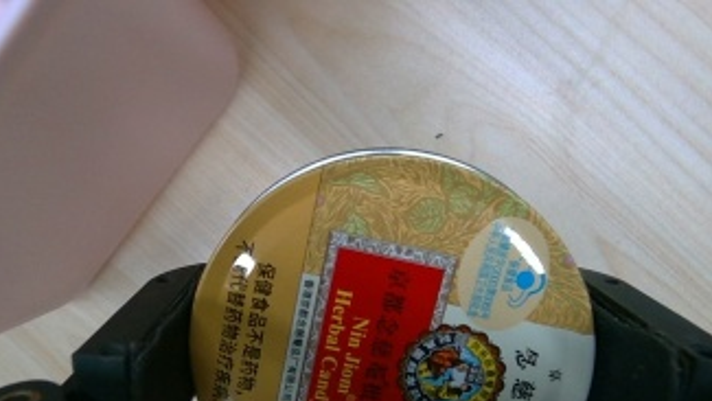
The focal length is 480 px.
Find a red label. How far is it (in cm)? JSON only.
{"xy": [384, 290], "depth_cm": 6.9}
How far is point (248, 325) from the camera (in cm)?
7.2
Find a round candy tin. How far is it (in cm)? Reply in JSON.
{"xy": [393, 345], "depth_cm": 7.1}
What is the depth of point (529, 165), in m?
0.196
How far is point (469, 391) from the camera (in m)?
0.072
